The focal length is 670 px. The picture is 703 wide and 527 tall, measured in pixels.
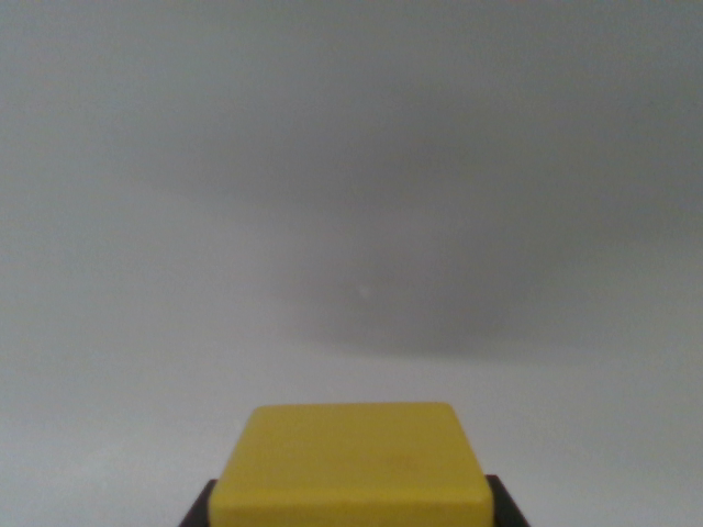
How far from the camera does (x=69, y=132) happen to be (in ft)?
0.709

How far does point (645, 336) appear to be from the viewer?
226 millimetres

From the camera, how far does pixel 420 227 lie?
22.1 centimetres

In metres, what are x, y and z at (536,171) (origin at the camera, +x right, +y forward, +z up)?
(0.059, 0.220, 0.032)

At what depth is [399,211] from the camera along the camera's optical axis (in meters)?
0.221

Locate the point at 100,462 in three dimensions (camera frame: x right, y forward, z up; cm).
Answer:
(-8.6, 22.8, -6.5)

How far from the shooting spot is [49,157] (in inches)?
8.55

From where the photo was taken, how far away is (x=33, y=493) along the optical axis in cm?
22.9

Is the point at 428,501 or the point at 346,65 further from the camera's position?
the point at 346,65

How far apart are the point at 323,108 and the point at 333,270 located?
0.053 meters

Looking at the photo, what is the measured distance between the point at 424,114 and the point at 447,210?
0.104 feet

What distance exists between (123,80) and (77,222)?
0.048m

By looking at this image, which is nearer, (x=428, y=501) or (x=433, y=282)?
(x=428, y=501)

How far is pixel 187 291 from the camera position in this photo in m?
0.223

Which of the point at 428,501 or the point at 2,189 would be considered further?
the point at 2,189

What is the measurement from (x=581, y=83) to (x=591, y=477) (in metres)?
0.131

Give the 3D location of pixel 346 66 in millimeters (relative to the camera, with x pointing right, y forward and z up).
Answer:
(-3, 215, 65)

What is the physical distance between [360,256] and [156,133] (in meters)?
0.077

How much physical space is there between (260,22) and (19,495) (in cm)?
17.7

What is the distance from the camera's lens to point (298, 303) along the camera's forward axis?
0.734 feet

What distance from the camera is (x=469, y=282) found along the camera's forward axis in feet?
0.734
